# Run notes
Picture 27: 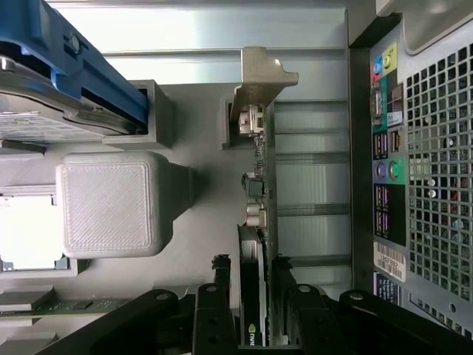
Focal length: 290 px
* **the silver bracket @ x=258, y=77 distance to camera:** 96 millimeters
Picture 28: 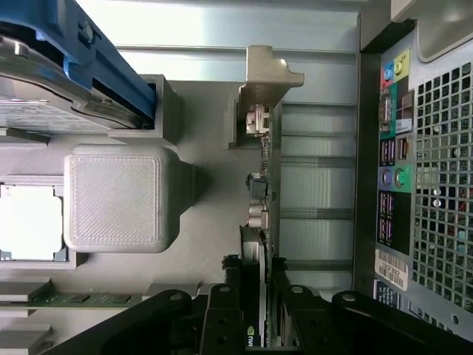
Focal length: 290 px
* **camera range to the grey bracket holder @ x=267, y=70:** 109 millimeters
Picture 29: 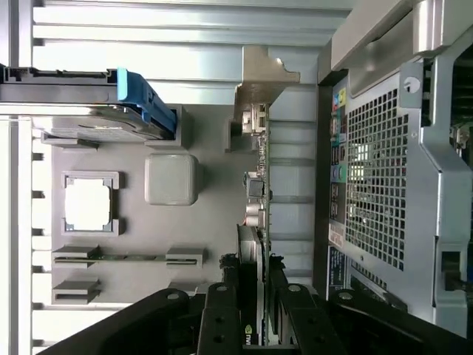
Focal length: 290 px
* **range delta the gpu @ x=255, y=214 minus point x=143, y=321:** 71 millimeters
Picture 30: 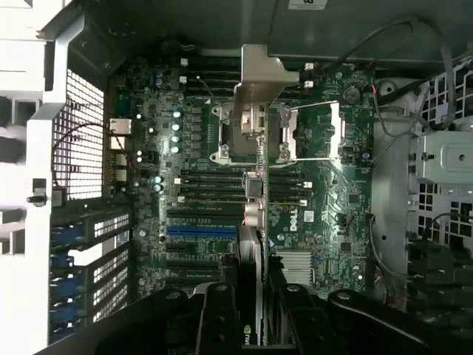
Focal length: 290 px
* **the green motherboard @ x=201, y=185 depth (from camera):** 345 millimeters
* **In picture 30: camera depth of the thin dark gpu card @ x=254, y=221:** 158 millimeters
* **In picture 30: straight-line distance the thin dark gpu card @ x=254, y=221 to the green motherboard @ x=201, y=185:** 195 millimeters
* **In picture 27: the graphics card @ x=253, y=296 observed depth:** 143 millimeters
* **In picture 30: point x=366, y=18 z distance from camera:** 255 millimeters
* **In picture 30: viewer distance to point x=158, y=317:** 90 millimeters
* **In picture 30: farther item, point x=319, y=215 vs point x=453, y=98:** point x=319, y=215
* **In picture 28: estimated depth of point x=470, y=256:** 127 millimeters
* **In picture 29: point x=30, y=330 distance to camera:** 311 millimeters
